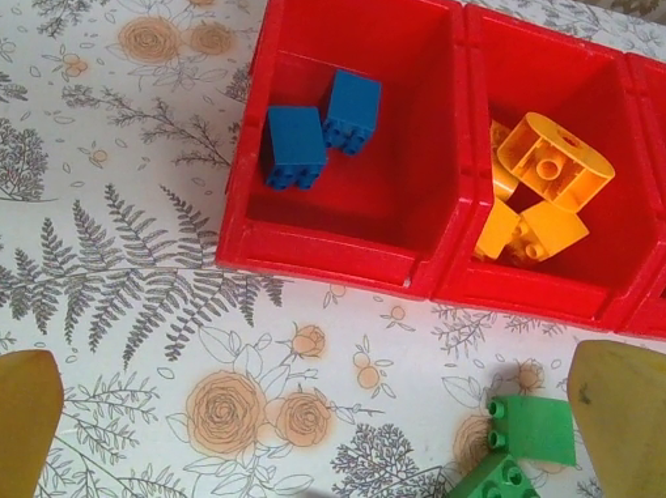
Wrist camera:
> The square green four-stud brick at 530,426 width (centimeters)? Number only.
4.1
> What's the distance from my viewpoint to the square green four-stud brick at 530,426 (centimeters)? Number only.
27.2
